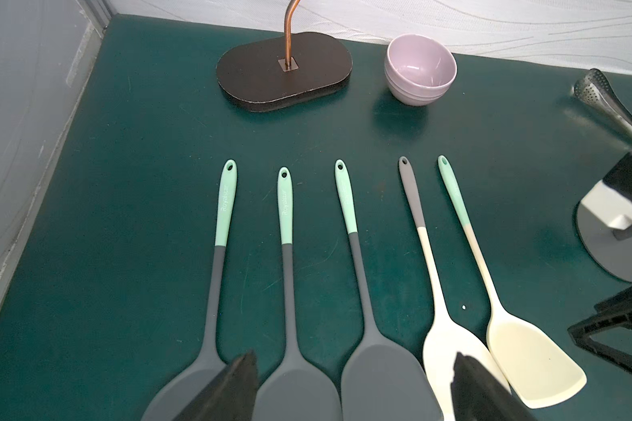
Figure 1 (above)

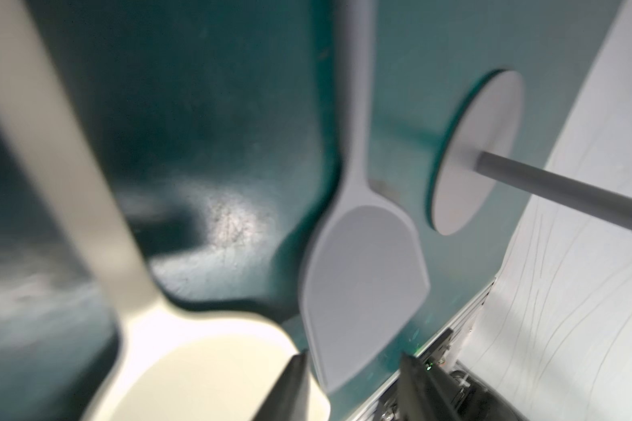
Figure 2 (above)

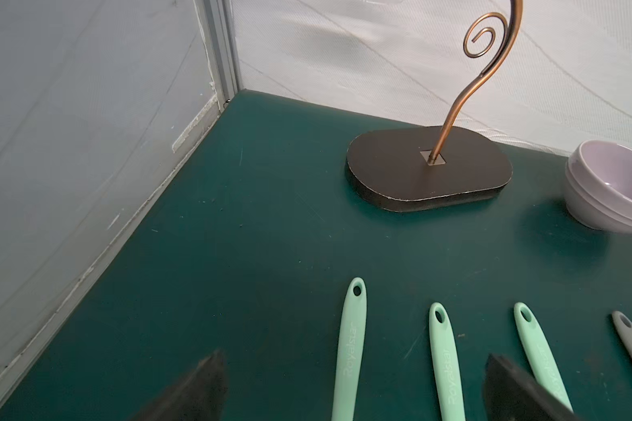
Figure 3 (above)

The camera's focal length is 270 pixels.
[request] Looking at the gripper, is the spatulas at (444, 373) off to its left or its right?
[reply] Right
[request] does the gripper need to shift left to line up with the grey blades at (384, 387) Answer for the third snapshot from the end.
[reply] No
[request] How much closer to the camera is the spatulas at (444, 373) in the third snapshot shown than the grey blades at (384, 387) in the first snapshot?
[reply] 0.094 metres
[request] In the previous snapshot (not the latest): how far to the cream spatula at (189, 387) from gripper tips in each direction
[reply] Left: 0.073 metres / down: 0.028 metres / forward: 0.013 metres
